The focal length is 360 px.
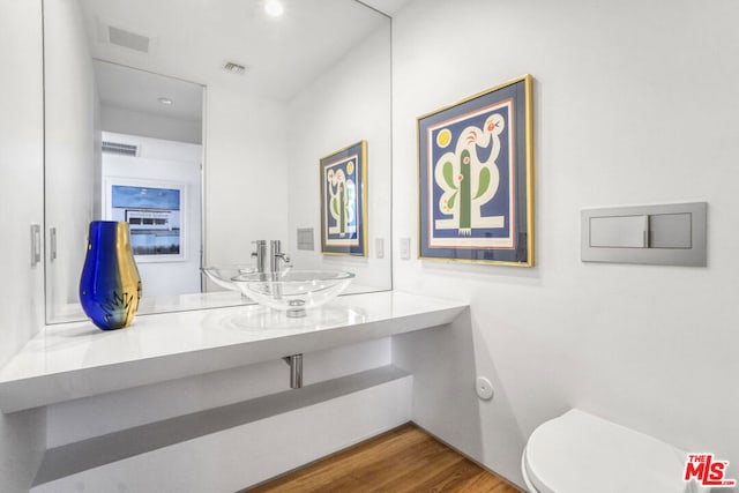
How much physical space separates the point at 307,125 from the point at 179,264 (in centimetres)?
92

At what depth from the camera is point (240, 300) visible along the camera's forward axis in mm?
1611

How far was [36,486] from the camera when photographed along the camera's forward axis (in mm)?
1047

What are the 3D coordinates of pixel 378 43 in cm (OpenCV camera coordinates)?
(5, -116, 205)

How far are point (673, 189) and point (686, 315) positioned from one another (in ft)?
1.14

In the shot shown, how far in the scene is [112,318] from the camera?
3.68 feet

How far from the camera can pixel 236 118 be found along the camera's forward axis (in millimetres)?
1622

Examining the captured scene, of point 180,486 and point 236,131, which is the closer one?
point 180,486

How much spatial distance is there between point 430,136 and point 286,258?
91 cm

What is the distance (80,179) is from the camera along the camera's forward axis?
128cm

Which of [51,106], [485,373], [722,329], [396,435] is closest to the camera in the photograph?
[722,329]

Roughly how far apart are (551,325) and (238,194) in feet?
4.54

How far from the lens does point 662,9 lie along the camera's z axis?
3.29 feet

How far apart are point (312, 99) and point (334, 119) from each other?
0.16 meters

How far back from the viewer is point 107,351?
936mm

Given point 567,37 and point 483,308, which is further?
point 483,308

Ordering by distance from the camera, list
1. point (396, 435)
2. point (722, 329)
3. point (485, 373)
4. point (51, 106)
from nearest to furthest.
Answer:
point (722, 329)
point (51, 106)
point (485, 373)
point (396, 435)

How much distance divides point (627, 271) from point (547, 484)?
2.14ft

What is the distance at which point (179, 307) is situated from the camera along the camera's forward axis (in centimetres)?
144

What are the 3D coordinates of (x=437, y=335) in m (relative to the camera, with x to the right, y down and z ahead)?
(0.33, 0.44, 1.76)

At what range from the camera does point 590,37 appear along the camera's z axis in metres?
1.16

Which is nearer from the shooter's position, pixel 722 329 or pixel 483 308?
pixel 722 329

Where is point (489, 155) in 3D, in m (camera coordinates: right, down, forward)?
(0.49, -0.37, 1.46)
